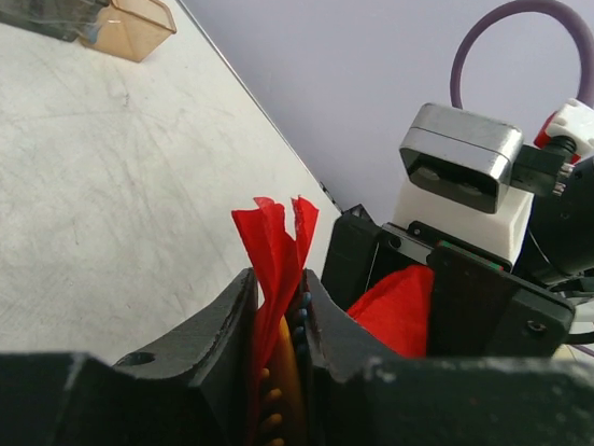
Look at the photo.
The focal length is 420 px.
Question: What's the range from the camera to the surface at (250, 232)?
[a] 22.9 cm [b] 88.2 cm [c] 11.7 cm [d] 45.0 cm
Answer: [c]

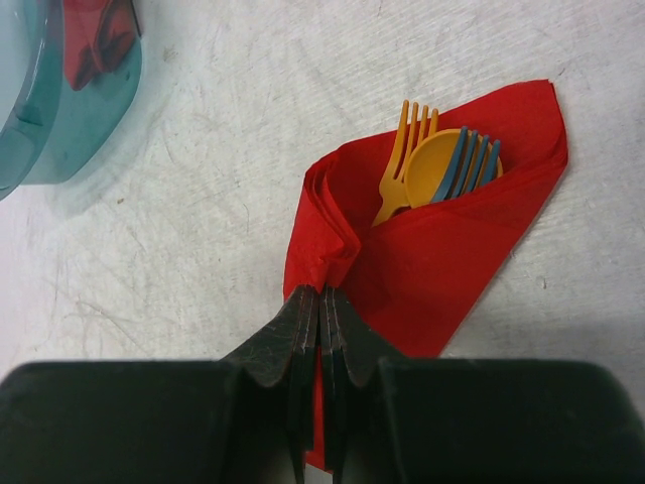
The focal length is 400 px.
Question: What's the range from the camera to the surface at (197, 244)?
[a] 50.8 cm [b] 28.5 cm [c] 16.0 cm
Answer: [b]

